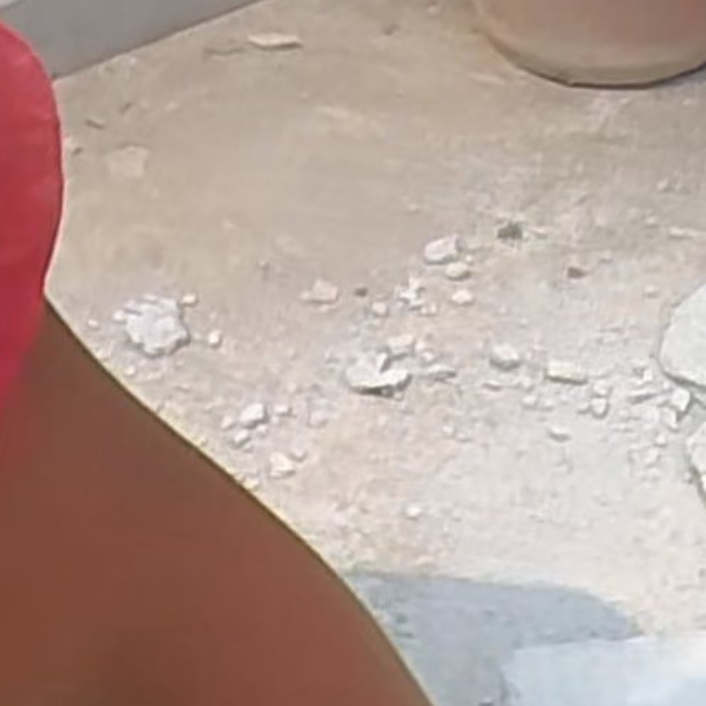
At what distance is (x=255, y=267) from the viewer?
2.502 ft

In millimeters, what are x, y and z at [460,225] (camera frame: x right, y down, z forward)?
(68, -80, 766)

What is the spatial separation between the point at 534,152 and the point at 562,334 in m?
0.179

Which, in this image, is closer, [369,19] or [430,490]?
[430,490]

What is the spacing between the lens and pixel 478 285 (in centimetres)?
72.9

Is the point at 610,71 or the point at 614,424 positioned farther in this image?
the point at 610,71

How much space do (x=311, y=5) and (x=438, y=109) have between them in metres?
0.189

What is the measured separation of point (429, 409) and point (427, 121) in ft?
0.869

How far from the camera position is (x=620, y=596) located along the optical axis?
0.575 m

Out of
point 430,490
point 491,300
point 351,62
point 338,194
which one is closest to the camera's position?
point 430,490

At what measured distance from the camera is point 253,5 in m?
0.995

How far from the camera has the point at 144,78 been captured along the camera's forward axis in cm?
94.4

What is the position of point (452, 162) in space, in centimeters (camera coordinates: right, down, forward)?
(6.7, -12.8, 81.6)

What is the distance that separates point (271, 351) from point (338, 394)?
5.1 cm

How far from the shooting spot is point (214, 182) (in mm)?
839

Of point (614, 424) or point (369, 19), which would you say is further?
point (369, 19)

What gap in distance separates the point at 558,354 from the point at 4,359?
0.525 meters

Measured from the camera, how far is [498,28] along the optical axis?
0.881 m

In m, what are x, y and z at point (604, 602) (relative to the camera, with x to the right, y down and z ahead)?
(0.117, 0.116, 0.575)

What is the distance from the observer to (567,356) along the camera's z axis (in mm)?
678

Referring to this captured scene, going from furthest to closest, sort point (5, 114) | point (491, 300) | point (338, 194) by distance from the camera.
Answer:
point (338, 194) → point (491, 300) → point (5, 114)

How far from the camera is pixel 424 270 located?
2.426ft

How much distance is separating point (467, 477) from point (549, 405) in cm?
6.4
